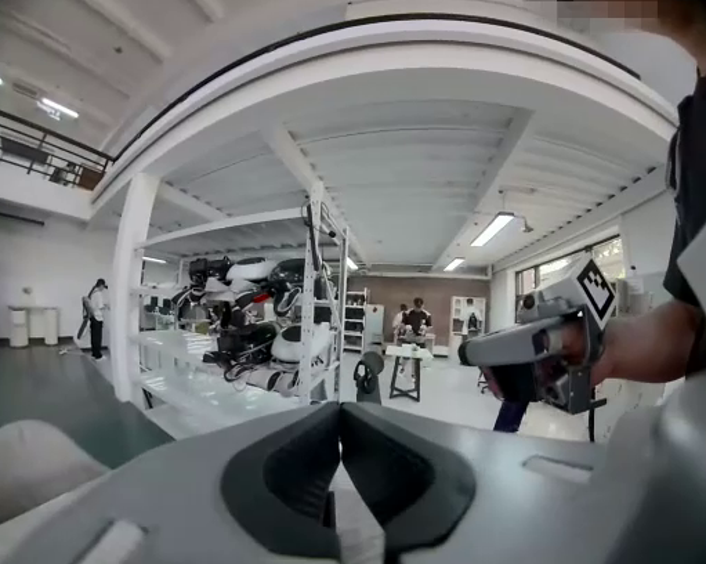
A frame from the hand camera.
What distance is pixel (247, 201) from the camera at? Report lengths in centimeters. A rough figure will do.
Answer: 299 cm
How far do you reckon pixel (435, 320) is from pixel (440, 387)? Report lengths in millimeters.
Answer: 1797 mm
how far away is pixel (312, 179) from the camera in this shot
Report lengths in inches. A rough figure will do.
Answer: 91 in
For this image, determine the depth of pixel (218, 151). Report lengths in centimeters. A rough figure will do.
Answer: 184 cm
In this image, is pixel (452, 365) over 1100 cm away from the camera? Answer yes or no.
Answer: No
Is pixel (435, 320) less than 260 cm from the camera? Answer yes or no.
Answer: No
